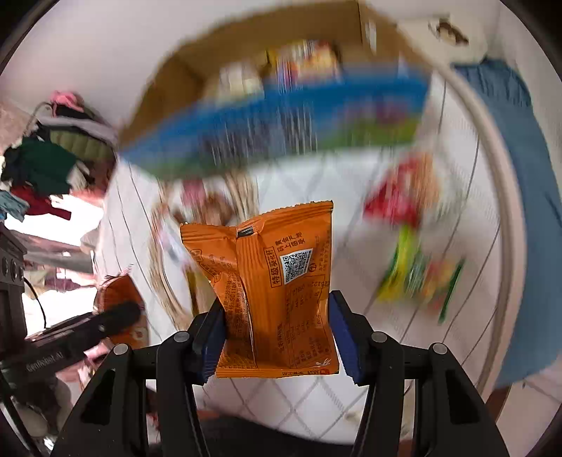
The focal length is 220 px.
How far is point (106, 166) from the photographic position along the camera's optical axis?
135.4 cm

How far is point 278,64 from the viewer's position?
253mm

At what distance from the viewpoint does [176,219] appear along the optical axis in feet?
1.000

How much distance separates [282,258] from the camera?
0.308 ft

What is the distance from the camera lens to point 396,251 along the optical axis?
0.665 feet

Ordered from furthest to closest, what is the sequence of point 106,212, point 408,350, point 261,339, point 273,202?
point 106,212 > point 273,202 > point 261,339 > point 408,350

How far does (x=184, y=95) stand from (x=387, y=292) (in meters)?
0.455

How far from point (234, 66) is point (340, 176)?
0.297m

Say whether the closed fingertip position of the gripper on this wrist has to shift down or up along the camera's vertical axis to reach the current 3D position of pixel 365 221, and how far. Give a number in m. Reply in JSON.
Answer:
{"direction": "up", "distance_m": 0.054}

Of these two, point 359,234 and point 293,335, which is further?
point 359,234

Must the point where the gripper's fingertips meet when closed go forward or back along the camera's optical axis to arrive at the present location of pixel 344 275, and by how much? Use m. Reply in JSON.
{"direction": "forward", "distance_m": 0.087}

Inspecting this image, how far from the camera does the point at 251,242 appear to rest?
93 millimetres

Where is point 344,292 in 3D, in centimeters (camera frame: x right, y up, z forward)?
(6.5, -5.6, 21.5)

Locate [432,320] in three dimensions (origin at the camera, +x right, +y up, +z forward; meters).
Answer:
(0.167, -0.090, 0.184)

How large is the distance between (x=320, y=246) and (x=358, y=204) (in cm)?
14.4

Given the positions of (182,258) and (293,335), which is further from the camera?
(182,258)

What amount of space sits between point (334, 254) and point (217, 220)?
0.514ft

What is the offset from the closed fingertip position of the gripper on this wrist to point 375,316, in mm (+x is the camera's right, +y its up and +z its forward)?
(100, -47, 78)

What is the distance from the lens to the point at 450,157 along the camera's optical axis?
182 mm

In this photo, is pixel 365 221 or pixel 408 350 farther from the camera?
pixel 365 221

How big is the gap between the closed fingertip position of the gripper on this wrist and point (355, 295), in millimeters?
114

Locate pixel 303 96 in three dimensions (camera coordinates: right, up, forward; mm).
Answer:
(17, 107, 138)

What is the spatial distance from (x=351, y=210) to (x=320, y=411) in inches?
10.29

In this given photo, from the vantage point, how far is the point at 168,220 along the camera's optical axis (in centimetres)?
31.0

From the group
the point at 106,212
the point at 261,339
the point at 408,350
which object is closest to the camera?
the point at 408,350

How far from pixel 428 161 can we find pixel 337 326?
0.216 meters

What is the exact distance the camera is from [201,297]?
0.908 ft
